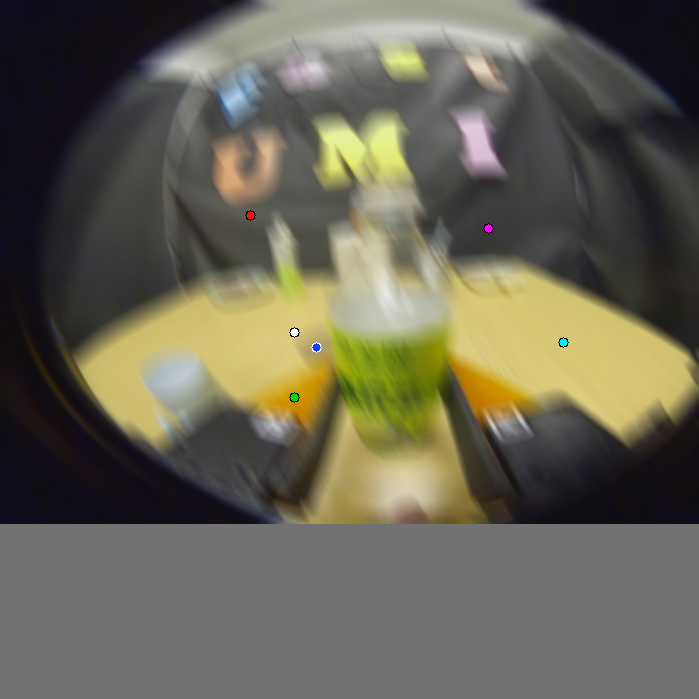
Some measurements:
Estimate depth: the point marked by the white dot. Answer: 15.2 in
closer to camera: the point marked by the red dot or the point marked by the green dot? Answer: the point marked by the green dot
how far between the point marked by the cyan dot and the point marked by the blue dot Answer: 14.7 in
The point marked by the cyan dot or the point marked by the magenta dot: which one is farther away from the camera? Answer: the point marked by the magenta dot
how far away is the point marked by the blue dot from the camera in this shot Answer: 13.1 in
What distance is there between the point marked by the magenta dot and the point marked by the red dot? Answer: 35.4 in
